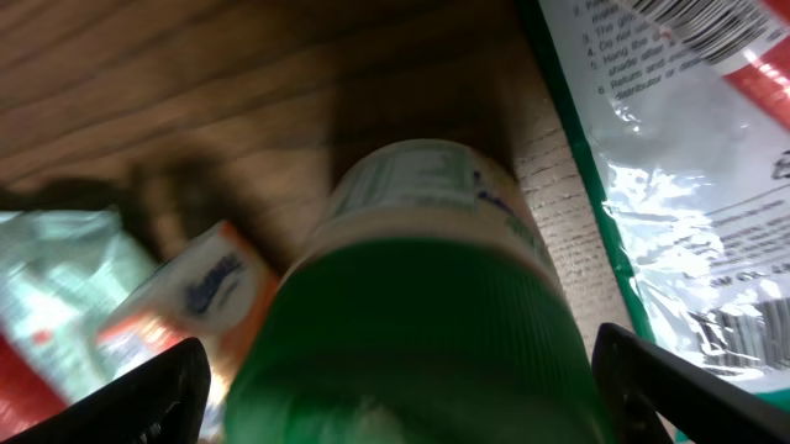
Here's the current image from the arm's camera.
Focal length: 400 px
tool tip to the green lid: 4.2 centimetres
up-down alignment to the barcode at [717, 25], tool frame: 7.4 centimetres up
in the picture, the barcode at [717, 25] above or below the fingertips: above
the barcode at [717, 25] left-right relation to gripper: right
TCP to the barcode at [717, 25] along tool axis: 2.1 centimetres
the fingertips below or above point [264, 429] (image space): above
